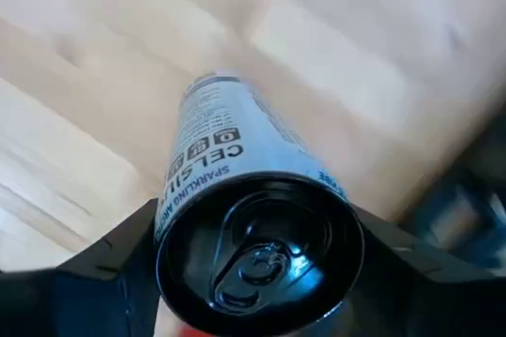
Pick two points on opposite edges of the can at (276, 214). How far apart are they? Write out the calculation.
True span ≈ 5.3 cm
Edge pixels: (163, 190), (362, 233)
Apparent span = √((362 - 163)² + (233 - 190)²) = 204 px
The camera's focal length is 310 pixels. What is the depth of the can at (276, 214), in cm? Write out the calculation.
Distance from the camera = focal length × true span / apparent span = 310 × 5.3 / 204 = 8.1 cm
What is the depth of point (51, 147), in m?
0.284
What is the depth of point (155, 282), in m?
0.076
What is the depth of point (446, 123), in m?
0.234
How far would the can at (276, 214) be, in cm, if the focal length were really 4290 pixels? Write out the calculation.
Distance from the camera = focal length × true span / apparent span = 4290 × 5.3 / 204 = 111.5 cm
